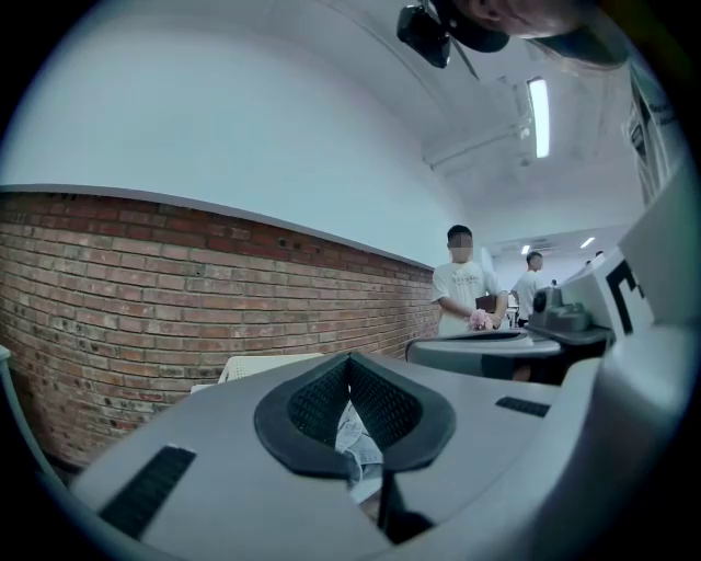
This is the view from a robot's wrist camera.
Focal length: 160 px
depth gap pixel column 459, row 258 vs pixel column 329, row 248: 22.0 cm
depth of pixel column 305, row 333: 76.2 cm
pixel column 308, row 176 depth (from camera): 67.2 cm
pixel column 443, row 183 minus pixel column 375, row 332 depth: 94.7 cm
